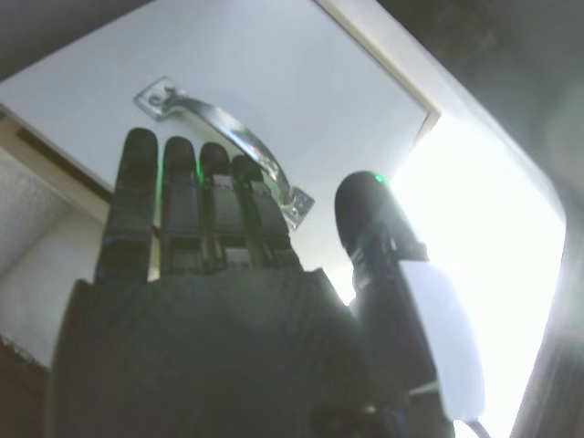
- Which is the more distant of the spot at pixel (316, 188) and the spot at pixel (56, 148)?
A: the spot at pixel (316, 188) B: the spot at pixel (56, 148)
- A
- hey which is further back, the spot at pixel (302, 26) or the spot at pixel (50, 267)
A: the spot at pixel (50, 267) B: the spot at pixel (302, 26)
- A
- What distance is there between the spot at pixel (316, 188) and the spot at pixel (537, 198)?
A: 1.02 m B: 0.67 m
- B
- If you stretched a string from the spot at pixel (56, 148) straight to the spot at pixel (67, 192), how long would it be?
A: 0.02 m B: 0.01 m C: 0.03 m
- C
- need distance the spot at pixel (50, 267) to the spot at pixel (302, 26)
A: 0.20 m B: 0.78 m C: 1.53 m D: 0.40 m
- D
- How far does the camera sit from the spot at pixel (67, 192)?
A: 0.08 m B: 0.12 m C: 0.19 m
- C
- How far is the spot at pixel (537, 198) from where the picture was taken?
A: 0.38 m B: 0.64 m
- B
